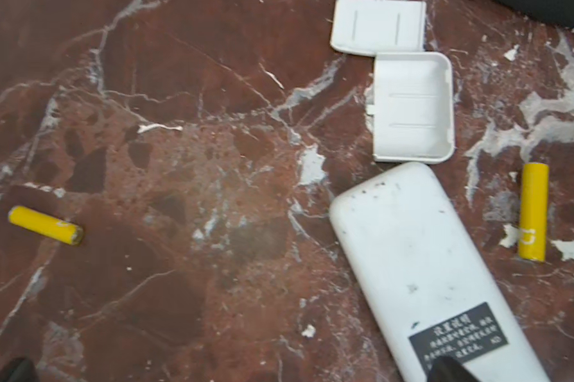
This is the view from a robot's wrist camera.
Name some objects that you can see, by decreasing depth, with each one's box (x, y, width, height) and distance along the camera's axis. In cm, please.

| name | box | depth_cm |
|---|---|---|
| yellow battery | [8, 206, 76, 39] | 24.3 |
| yellow battery | [518, 163, 30, 99] | 20.2 |

